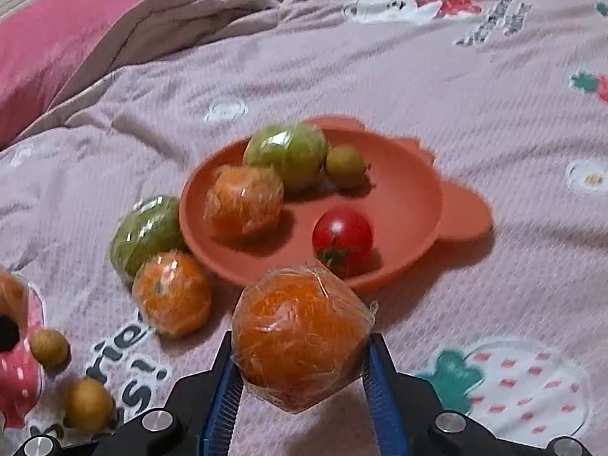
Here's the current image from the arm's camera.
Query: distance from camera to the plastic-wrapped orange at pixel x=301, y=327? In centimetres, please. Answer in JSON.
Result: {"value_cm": 9.9}
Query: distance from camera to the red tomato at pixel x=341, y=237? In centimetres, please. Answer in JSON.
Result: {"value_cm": 17.4}
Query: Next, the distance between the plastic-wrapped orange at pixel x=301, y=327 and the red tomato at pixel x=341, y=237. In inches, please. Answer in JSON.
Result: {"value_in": 3.2}
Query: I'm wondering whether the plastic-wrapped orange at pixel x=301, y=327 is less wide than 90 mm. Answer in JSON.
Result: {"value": true}
